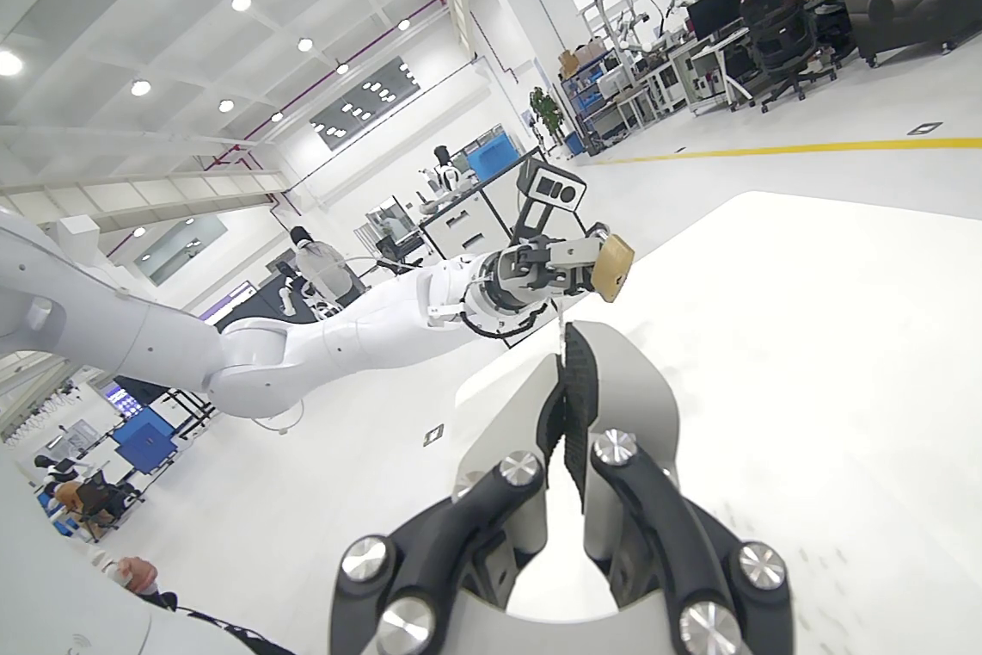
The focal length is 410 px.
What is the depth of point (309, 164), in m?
5.918
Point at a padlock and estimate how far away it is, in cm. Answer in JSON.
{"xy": [612, 261], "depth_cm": 34.6}
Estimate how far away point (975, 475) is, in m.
0.205
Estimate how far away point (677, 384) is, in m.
0.402
